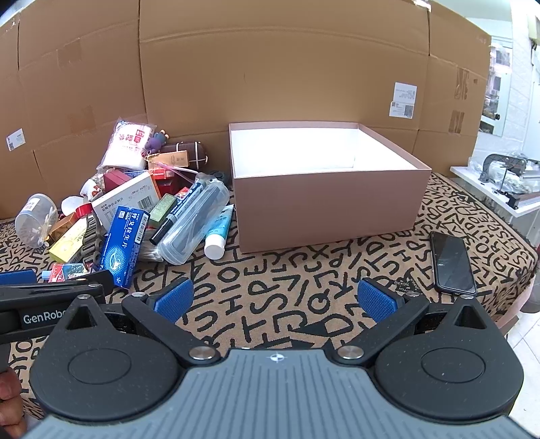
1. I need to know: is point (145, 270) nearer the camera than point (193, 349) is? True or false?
False
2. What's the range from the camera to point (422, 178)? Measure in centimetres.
34.7 centimeters
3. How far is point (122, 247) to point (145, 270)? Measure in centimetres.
5.0 centimeters
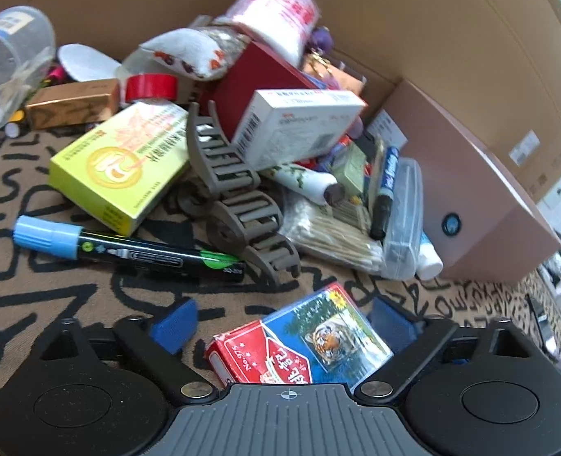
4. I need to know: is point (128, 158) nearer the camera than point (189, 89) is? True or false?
True
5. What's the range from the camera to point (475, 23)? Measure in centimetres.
31.7 centimeters
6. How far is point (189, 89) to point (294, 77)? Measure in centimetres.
9.8 centimeters
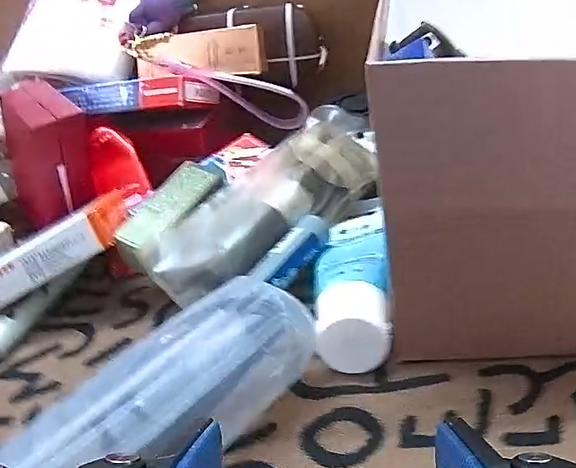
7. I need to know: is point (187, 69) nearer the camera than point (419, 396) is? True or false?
False
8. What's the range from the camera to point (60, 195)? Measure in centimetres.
34.5 centimeters
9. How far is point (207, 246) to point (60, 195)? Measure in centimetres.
11.6 centimeters
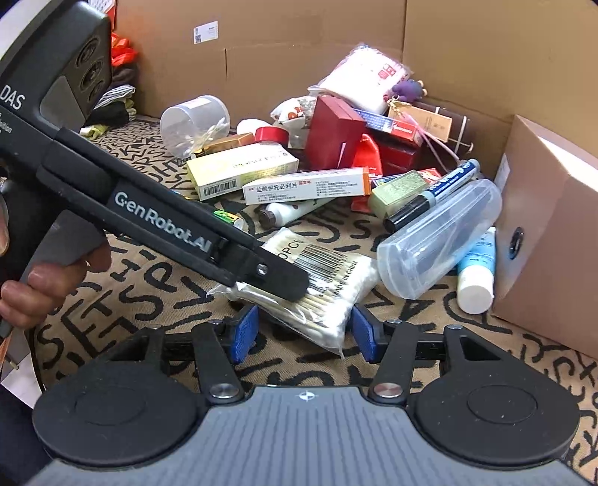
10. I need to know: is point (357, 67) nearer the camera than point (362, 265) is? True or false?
False
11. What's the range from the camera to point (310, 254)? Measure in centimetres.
17.4 centimeters
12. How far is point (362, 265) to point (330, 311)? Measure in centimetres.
4.2 centimeters
